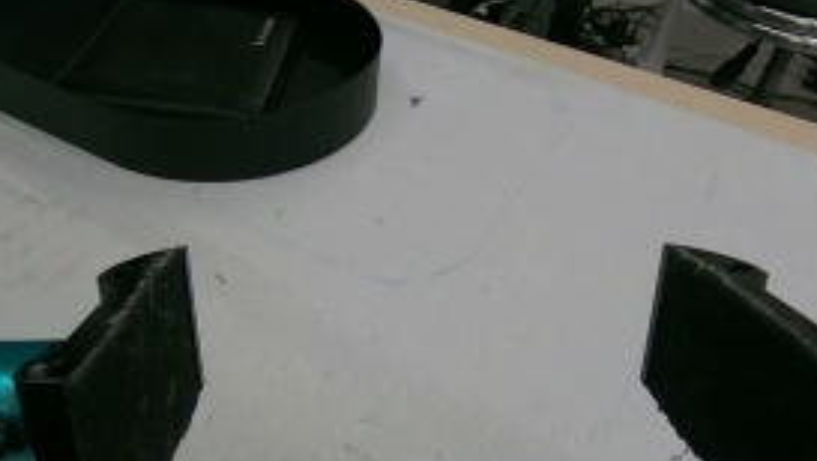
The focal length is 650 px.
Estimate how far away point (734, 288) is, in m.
0.091
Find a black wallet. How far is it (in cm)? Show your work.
Pixel: (178, 58)
Edge pixels: (86, 45), (285, 72)
Size in pixels = sqrt((285 - 86)^2 + (72 - 45)^2) = 201 px
Physical size: about 10.0 cm
Depth = focal length * physical size / size in pixels = 650 * 10.0 / 201 = 32.3 cm
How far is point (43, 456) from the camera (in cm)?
7.3
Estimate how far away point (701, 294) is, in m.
0.097
